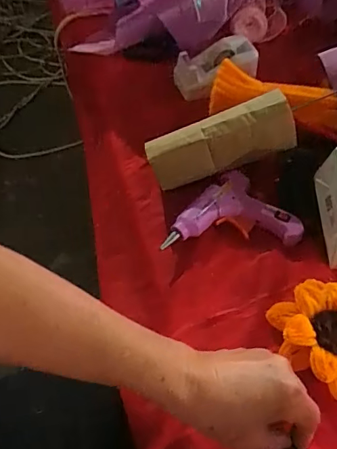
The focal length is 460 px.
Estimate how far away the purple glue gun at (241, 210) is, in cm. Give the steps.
Edge pixels: (166, 237), (303, 233)
Actual size ~ 14.2 cm
Size in the image = sqrt((303 - 166)**2 + (237 - 233)**2) = 137 px
Depth = focal length * actual size / size in the image = 460 * 14.2 / 137 = 47.7 cm
